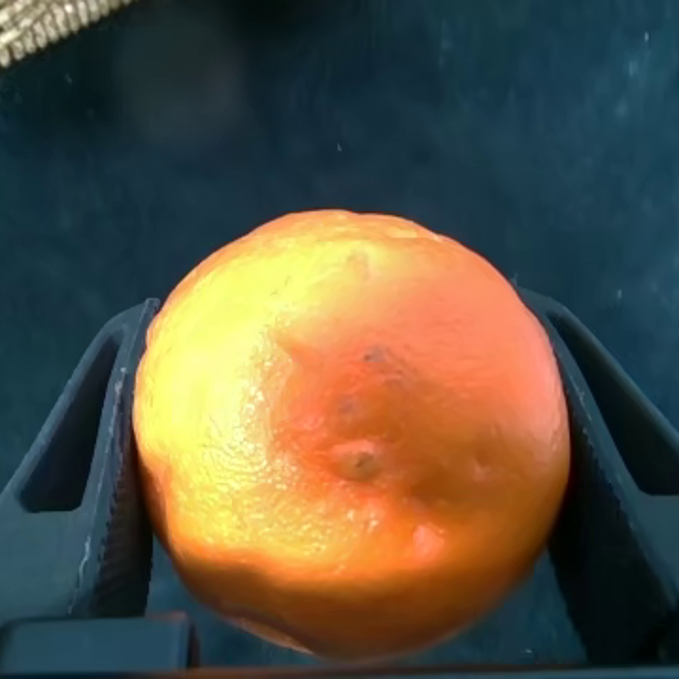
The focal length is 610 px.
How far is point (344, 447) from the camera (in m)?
0.074
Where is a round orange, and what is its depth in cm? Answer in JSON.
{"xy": [353, 423], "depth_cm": 7.4}
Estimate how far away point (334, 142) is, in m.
0.153
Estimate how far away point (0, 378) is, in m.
0.133
